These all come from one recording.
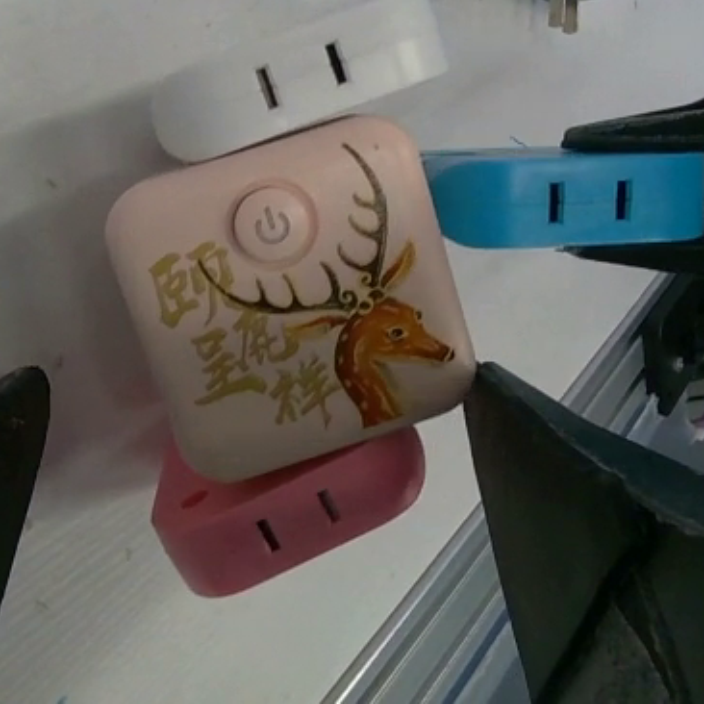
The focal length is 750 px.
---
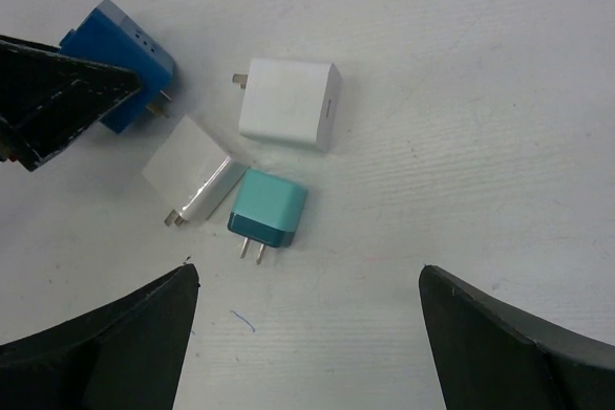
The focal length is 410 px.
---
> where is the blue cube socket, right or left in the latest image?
Left.
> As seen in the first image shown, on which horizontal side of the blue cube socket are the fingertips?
Left.
